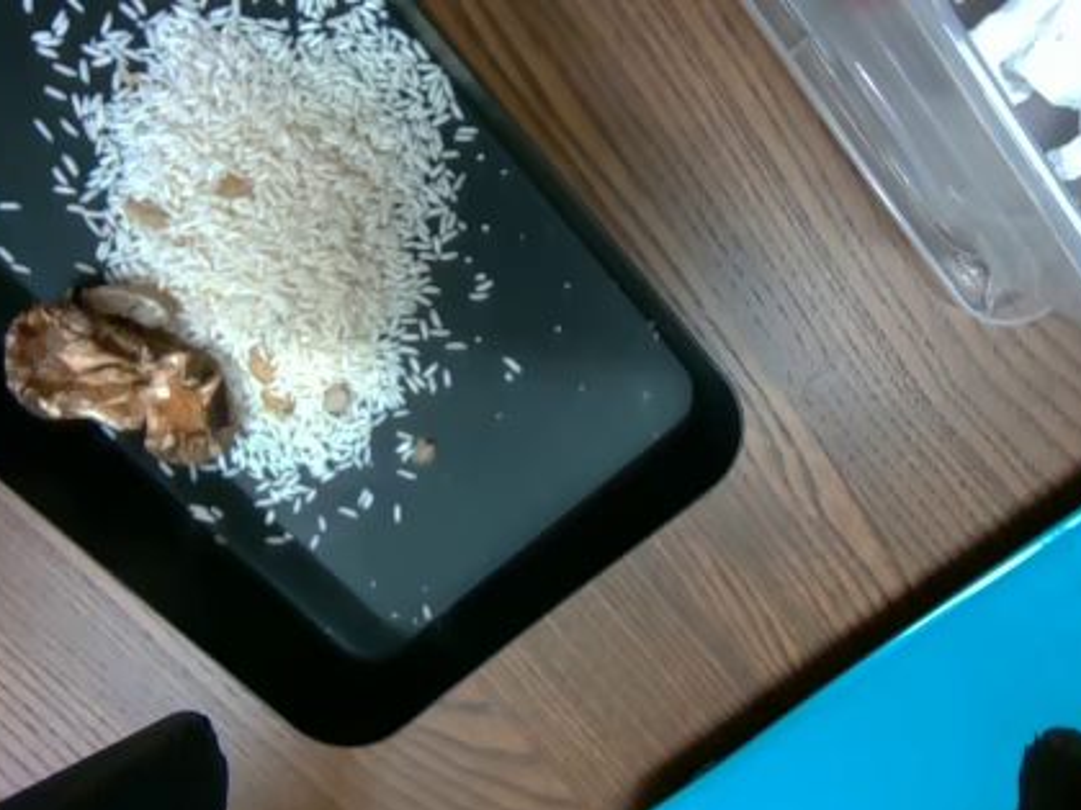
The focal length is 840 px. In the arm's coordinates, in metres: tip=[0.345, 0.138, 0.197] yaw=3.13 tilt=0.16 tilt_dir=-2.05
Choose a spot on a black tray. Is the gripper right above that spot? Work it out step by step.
Black tray: pixel (585, 448)
Where the gripper would land: (583, 382)
Offset right in the picture ≈ 0.000 m
Offset up in the picture ≈ -0.024 m
Picture right, in the arm's axes = (cos(yaw), sin(yaw)) = (cos(3.13), sin(3.13)) = (-1.000, 0.012)
Picture up, in the arm's axes = (-sin(yaw), cos(yaw)) = (-0.012, -1.000)
Move = offset right · picture right + offset up · picture up = 0.000 · (-1.000, 0.012) + (-0.024) · (-0.012, -1.000) = (0.000, 0.024) m
New position = tip + move = (0.345, 0.138) + (0.000, 0.024) = (0.345, 0.162) m
Distance to move = √(0.000² + 0.024²) = 0.024 m
Lined up (within 0.02 m)? 0.024 ≥ 0.02, so no
